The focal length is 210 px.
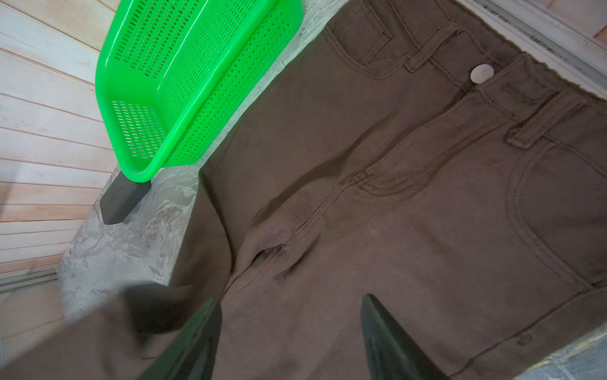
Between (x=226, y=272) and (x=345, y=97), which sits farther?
(x=226, y=272)

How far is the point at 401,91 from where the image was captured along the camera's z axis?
0.222m

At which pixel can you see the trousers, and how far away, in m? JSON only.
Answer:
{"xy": [394, 197], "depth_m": 0.192}

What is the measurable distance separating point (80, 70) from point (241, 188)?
0.365 meters

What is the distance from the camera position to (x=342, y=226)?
0.713 ft

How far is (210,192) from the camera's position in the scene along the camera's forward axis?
1.199 ft

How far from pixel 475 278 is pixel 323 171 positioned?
173 mm

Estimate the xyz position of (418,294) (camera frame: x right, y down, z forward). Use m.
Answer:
(0.125, 0.097, 0.204)

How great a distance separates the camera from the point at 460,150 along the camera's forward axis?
0.182m

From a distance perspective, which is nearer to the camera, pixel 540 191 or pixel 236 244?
pixel 540 191

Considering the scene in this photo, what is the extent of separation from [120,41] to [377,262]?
0.508m

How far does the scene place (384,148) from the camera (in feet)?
0.719

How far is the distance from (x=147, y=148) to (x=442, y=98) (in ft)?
1.392

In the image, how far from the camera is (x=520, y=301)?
0.587 feet

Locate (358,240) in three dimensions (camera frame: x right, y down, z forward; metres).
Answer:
(0.068, 0.049, 0.208)

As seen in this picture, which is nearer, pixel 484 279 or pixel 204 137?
pixel 484 279

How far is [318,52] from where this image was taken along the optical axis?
0.269 meters

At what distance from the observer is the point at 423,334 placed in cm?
20.6
